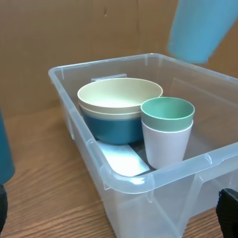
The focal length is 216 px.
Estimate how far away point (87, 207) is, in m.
0.303
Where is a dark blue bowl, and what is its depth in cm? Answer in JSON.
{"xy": [113, 129], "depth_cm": 38.0}
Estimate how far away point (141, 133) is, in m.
0.399
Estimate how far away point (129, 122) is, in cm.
36.9
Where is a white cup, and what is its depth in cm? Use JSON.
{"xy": [166, 148], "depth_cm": 30.9}
